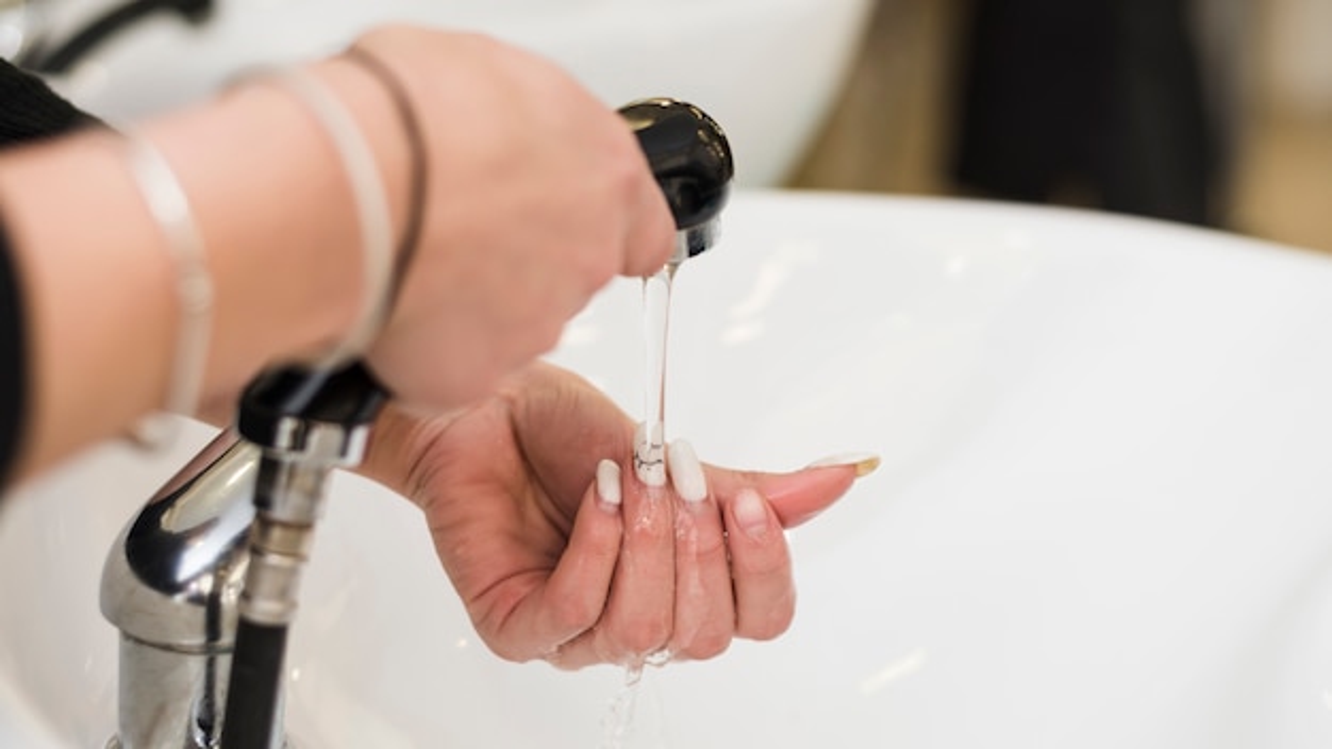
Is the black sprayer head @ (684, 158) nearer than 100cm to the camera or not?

Yes.

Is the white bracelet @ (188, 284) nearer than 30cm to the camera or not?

No.

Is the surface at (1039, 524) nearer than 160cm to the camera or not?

Yes.

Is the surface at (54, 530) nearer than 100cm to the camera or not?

Yes.

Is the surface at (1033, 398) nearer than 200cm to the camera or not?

Yes.

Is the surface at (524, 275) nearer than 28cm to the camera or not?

No.

